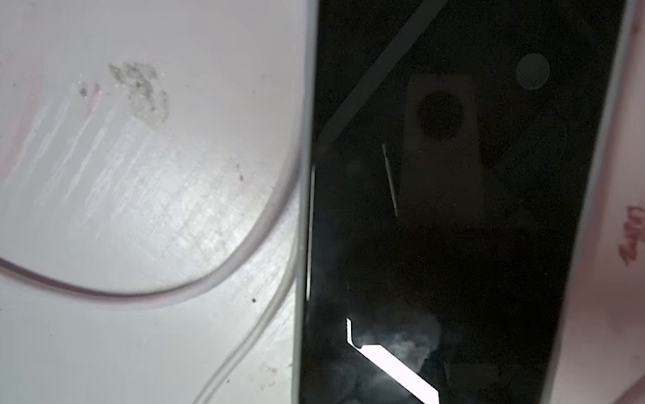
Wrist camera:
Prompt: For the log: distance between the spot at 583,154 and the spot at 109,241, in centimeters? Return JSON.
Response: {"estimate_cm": 13.4}

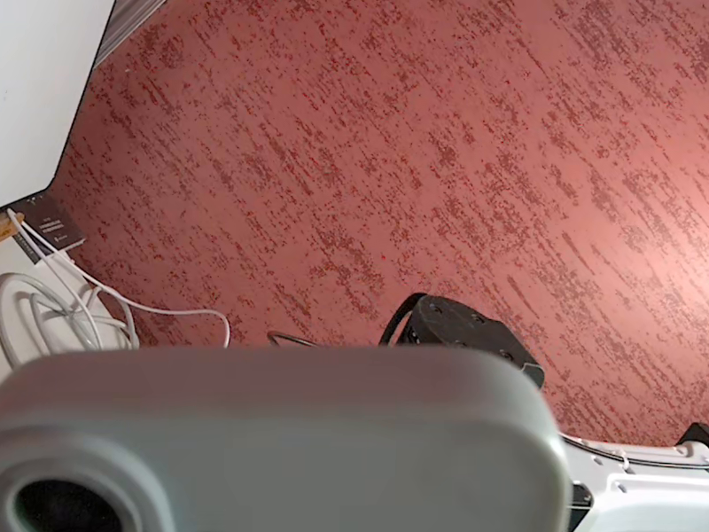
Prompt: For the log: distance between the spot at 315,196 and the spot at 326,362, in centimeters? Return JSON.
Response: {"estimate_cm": 75.4}

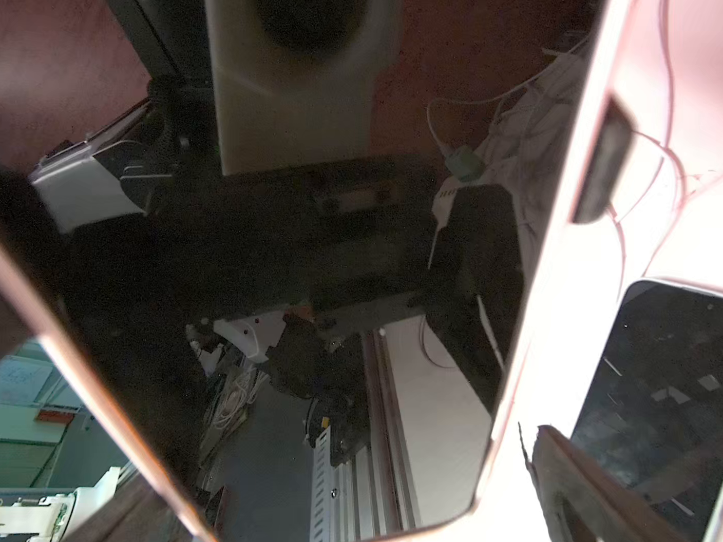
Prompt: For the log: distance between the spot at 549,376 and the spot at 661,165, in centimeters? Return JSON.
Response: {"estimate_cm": 17.2}

